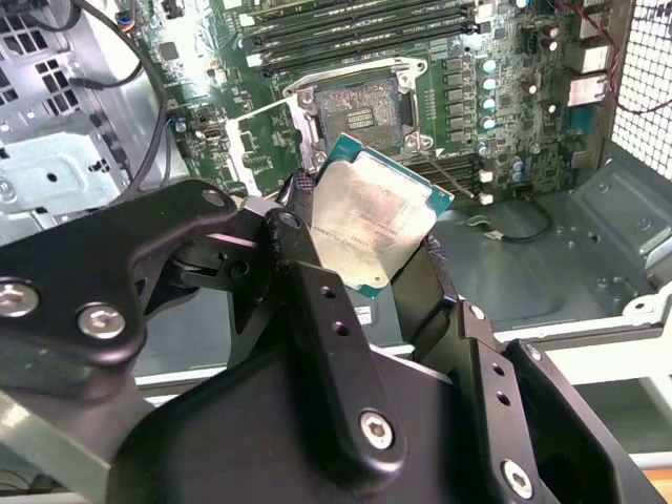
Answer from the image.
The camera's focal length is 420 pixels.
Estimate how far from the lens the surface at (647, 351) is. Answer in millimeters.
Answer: 232 mm
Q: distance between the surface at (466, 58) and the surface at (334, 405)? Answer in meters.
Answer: 0.284 m
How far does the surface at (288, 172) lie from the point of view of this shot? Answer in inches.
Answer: 13.2 in
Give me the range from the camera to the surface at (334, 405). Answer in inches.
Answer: 2.4 in
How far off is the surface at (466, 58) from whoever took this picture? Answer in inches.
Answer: 11.1 in
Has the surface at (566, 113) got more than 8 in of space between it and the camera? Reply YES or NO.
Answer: YES
